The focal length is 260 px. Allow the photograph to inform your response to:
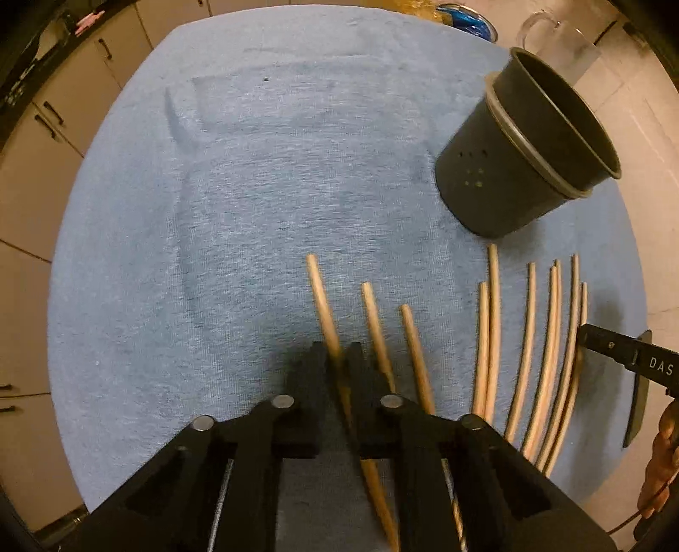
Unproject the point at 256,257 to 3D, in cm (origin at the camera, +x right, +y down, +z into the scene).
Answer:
(-4.4, -1.4, 13.8)

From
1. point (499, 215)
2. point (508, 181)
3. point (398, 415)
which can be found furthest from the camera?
point (499, 215)

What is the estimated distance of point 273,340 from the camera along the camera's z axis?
130mm

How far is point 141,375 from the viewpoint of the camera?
117mm

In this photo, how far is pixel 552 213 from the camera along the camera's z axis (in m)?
0.169

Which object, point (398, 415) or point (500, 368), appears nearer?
point (398, 415)

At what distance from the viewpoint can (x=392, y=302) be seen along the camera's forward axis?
14.0cm

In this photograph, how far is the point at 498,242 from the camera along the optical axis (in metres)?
0.156

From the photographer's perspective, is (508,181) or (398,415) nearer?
(398,415)

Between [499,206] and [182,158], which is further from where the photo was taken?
[182,158]

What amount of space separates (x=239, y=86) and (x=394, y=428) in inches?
9.87

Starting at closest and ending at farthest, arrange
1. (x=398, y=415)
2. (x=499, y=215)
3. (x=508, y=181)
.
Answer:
(x=398, y=415)
(x=508, y=181)
(x=499, y=215)

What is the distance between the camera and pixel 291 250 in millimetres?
140

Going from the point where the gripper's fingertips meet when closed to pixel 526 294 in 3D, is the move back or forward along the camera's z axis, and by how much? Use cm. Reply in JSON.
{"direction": "forward", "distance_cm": 2.0}

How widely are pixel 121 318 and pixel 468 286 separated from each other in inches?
8.59

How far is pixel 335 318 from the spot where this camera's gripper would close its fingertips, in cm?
1.7

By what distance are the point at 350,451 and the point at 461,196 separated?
16.0 cm

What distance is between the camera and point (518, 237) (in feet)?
0.520

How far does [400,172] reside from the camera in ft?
0.515

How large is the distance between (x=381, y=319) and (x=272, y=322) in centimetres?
5.7

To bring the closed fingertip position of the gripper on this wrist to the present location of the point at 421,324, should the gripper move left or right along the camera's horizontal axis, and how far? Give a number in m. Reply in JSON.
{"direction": "right", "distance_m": 0.047}

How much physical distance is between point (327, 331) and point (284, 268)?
0.132 ft

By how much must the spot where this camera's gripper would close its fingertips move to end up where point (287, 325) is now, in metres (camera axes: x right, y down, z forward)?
(-0.025, -0.013, 0.002)

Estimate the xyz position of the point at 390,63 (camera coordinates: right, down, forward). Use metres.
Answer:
(0.052, -0.216, 0.186)

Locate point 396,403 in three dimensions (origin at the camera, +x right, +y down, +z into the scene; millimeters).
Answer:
(19, 38, 75)

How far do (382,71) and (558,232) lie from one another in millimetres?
216

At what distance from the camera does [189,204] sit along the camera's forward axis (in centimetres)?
14.0
